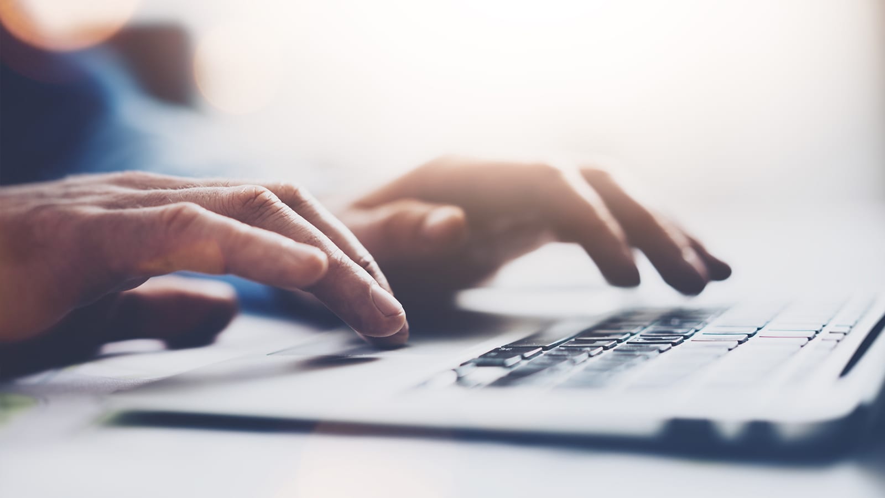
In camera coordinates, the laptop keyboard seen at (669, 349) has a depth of 0.34 meters.
